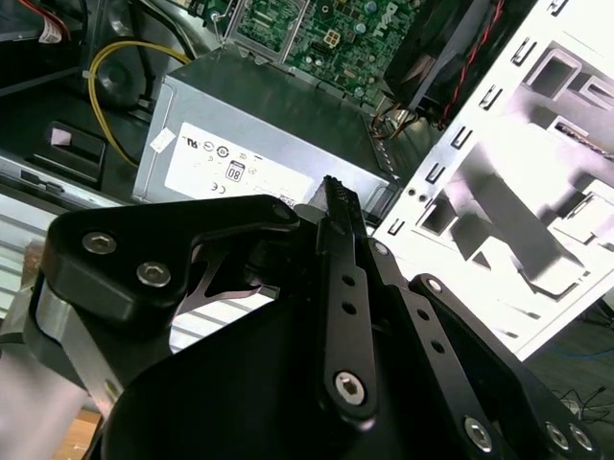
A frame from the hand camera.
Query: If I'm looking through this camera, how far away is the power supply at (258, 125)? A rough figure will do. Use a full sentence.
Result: From the lens, the power supply at (258, 125) is about 0.20m away.
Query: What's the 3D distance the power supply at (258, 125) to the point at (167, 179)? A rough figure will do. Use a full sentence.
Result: Measured in 3D, the distance from the power supply at (258, 125) to the point at (167, 179) is 0.06m.
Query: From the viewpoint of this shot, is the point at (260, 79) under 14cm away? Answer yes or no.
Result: no
